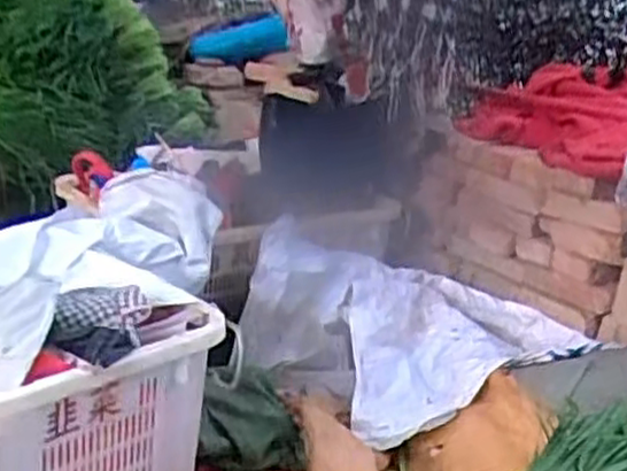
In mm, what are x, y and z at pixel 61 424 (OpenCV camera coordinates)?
(-314, 238, 1080)

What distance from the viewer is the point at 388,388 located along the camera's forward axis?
1541 millimetres

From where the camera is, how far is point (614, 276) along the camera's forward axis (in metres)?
1.682

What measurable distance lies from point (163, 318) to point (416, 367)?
1.871 ft

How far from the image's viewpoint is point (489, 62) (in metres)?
2.191

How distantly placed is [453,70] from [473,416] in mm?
868

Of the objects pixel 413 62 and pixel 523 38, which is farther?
pixel 523 38

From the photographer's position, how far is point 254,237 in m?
1.821

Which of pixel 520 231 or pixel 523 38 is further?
pixel 523 38

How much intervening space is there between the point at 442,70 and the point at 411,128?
0.151m

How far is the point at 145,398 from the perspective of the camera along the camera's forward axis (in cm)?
116.2

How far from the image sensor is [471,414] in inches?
59.50

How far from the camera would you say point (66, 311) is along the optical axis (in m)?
1.175

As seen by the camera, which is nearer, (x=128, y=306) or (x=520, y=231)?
(x=128, y=306)

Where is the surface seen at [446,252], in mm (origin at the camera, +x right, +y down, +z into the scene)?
(346, 43, 2166)

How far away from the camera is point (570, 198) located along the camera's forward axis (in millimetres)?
1729

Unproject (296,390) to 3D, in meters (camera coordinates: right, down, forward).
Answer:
(-0.033, 0.314, 1.699)

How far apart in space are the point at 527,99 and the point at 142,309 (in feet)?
3.824

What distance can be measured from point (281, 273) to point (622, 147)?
0.816 metres

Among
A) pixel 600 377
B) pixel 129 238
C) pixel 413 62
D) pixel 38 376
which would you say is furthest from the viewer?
pixel 413 62

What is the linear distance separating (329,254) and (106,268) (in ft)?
1.654

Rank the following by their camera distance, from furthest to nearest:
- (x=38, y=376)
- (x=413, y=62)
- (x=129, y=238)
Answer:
(x=413, y=62) → (x=129, y=238) → (x=38, y=376)

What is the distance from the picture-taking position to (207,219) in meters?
1.688
